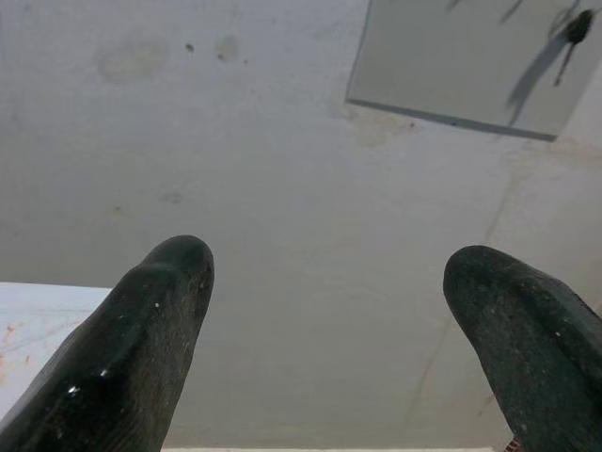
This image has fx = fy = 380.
**how far away is the spot at pixel (x=525, y=371) from the camera in this shot**
About 72 millimeters from the camera.

**distance the spot at pixel (x=393, y=140) and the spot at pixel (x=427, y=149)**
~49 millimeters

**Compare the depth of the spot at pixel (x=334, y=48) and the spot at pixel (x=416, y=192); which is closer to the camera?**
Closer: the spot at pixel (x=334, y=48)

**Straight-line distance, the spot at pixel (x=334, y=48) to the spot at pixel (x=55, y=315)?**
Roughly 371 millimeters.

**Figure out the depth difference between the spot at pixel (x=393, y=140) and the closer spot at pixel (x=55, y=315)**
Around 262 millimeters, I think.

**What's the z-distance of the spot at pixel (x=543, y=371) from the camera?**
67 millimeters from the camera.

